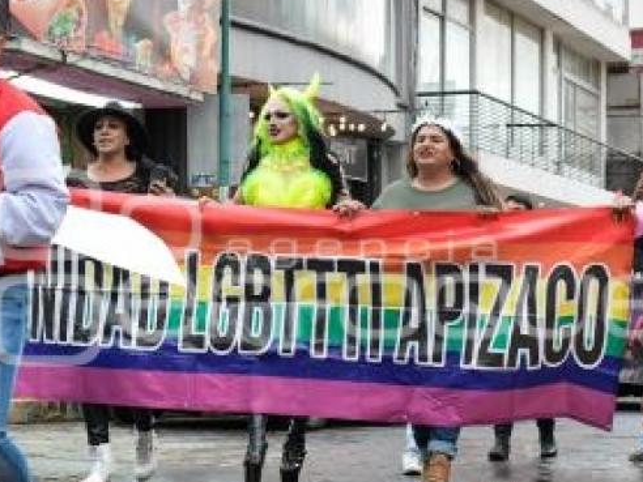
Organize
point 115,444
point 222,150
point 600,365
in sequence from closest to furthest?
1. point 600,365
2. point 115,444
3. point 222,150

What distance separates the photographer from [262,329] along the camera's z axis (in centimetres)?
915

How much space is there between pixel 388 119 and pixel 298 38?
15.4 ft

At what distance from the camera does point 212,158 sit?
2443 centimetres

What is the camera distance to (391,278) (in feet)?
30.3

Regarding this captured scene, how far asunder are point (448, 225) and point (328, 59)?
734 inches

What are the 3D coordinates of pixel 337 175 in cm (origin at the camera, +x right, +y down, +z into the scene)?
(9, -35, 949)

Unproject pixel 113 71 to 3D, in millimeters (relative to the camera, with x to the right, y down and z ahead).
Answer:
(-2454, -2001, 21065)

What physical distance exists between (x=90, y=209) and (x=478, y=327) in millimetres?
2063

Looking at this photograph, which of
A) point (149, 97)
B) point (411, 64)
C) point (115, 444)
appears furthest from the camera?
point (411, 64)

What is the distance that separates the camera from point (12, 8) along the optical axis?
18885mm

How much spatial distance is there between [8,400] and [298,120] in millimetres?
3825

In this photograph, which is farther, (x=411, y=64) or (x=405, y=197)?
(x=411, y=64)

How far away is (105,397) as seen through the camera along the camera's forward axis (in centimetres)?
917

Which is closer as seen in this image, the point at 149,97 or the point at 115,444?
the point at 115,444

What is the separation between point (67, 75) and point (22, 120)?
1531cm

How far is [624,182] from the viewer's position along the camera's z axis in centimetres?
4868

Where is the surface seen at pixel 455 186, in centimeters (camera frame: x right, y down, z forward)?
(71, -29, 957)

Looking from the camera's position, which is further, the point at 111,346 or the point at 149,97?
the point at 149,97

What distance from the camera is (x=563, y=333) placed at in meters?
9.11

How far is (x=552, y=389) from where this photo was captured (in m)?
9.04

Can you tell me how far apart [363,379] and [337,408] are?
21 cm

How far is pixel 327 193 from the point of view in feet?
30.9
